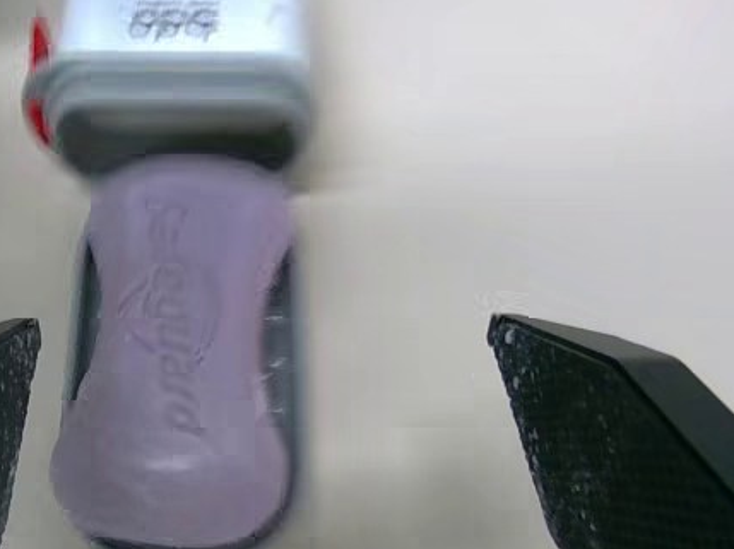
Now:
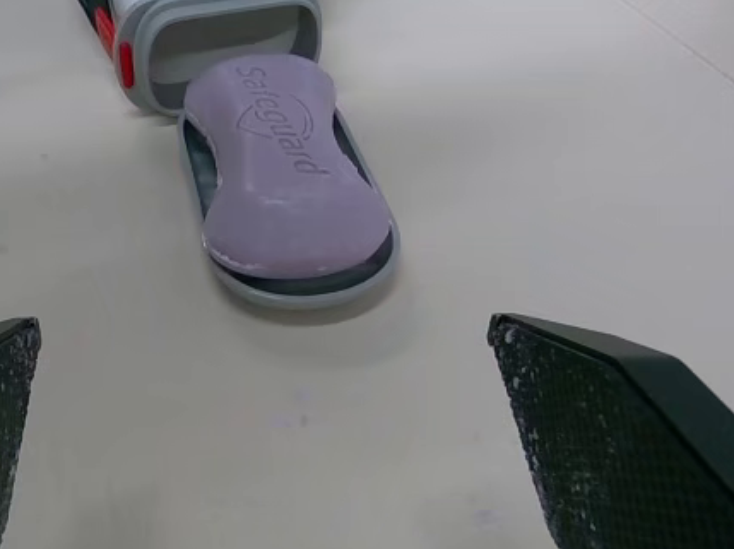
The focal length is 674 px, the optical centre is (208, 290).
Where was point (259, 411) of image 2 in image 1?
out of view
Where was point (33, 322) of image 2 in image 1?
on the gripper
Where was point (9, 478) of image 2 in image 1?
on the gripper
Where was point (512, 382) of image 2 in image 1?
on the gripper
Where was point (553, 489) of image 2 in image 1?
on the gripper
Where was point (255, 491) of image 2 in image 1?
out of view
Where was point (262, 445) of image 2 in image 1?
out of view
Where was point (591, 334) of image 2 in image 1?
on the gripper
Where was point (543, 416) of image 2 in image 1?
on the gripper
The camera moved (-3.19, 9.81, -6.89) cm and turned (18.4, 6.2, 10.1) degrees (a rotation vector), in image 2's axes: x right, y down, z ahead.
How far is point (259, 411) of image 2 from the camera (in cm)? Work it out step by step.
In image 1: out of view, so can't triangulate
Depth ≈ 16.2 cm
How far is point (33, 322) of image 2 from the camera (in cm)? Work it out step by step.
In image 1: it moves with the camera, so can't triangulate
Depth ≈ 10.3 cm
